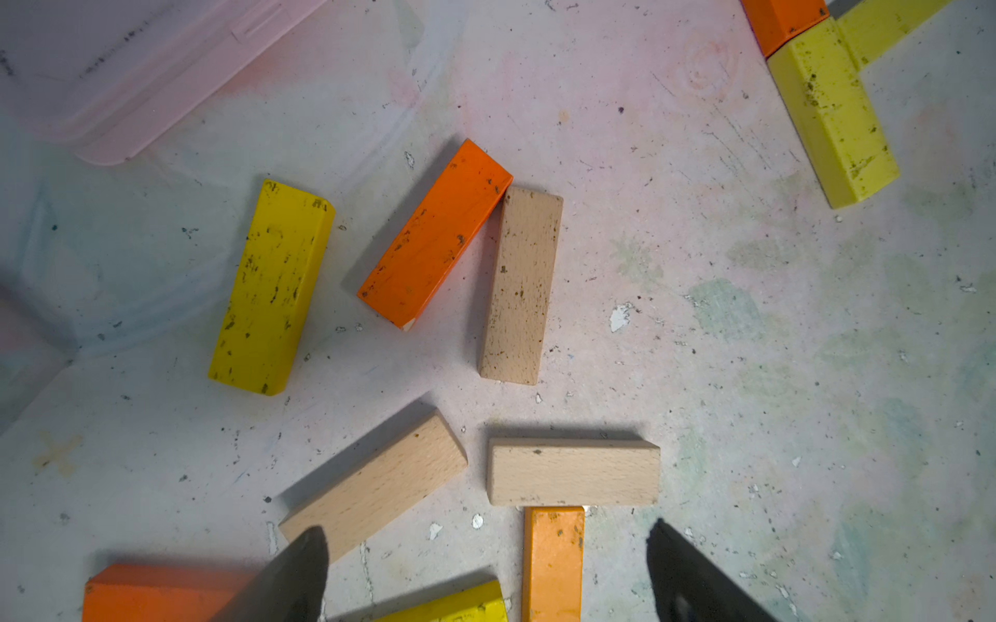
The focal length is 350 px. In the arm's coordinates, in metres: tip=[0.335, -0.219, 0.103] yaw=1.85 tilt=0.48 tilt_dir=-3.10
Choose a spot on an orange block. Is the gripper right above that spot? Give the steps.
Orange block: at (413, 268)
Going straight down, the gripper lands at: (467, 433)
Error right in the image ≈ -0.025 m
Error up in the image ≈ 0.078 m
Image right, in the arm's axes = (cos(yaw), sin(yaw)) = (cos(1.85), sin(1.85)) = (-0.276, 0.961)
Image up, in the arm's axes = (-sin(yaw), cos(yaw)) = (-0.961, -0.276)
Move = error right · image right + error up · image up = -0.025 · (-0.276, 0.961) + 0.078 · (-0.961, -0.276) = (-0.068, -0.046) m
Target = tip + move = (0.335, -0.219) + (-0.068, -0.046) = (0.267, -0.265) m
Distance to move = √((-0.068)² + (-0.046)²) = 0.082 m
Lined up (within 0.02 m)? 0.082 ≥ 0.02, so no
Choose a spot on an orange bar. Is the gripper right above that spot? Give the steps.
Orange bar: at (133, 592)
Going straight down, the gripper lands at: (467, 433)
Error right in the image ≈ -0.152 m
Error up in the image ≈ -0.059 m
Image right, in the arm's axes = (cos(yaw), sin(yaw)) = (cos(1.85), sin(1.85)) = (-0.276, 0.961)
Image up, in the arm's axes = (-sin(yaw), cos(yaw)) = (-0.961, -0.276)
Move = error right · image right + error up · image up = -0.152 · (-0.276, 0.961) + (-0.059) · (-0.961, -0.276) = (0.099, -0.130) m
Target = tip + move = (0.335, -0.219) + (0.099, -0.130) = (0.434, -0.349) m
Distance to move = √(0.099² + (-0.130)²) = 0.163 m
Lined up (within 0.02 m)? 0.163 ≥ 0.02, so no
